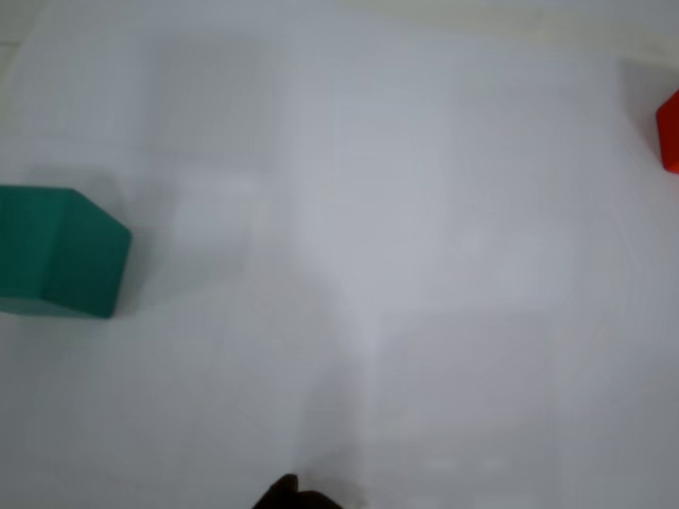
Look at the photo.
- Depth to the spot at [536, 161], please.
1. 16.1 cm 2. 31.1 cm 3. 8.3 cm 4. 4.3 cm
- 1. 16.1 cm
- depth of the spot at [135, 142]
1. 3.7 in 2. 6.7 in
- 2. 6.7 in
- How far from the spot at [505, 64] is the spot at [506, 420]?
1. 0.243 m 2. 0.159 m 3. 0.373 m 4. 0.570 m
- 2. 0.159 m
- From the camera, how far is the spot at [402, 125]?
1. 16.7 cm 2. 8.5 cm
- 1. 16.7 cm
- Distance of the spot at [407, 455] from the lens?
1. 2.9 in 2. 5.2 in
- 2. 5.2 in
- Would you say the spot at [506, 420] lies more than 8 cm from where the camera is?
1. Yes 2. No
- 1. Yes
